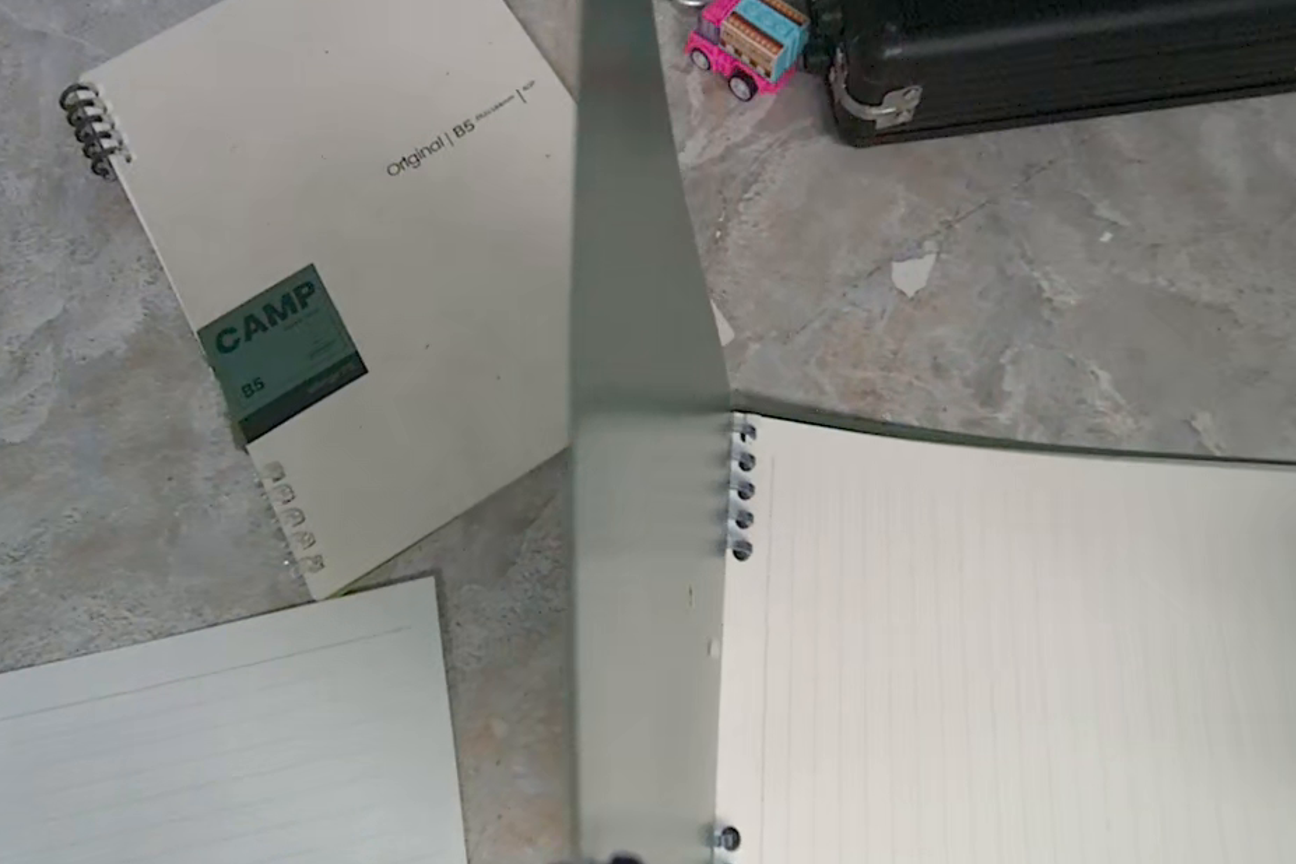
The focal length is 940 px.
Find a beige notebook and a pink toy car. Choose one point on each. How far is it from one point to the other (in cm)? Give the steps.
Beige notebook: at (332, 143), depth ≈ 42.1 cm
Pink toy car: at (751, 32), depth ≈ 38.6 cm
Gap across the image ≈ 18.5 cm
Depth gap = 42.1 - 38.6 = 3.5 cm
Straight-line distance = sqrt(gap across the image^2 + depth gap^2) = sqrt(18.5^2 + 3.5^2) = 18.8 cm
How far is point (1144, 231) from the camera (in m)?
0.381
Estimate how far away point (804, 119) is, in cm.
40.9
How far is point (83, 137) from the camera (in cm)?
43.0
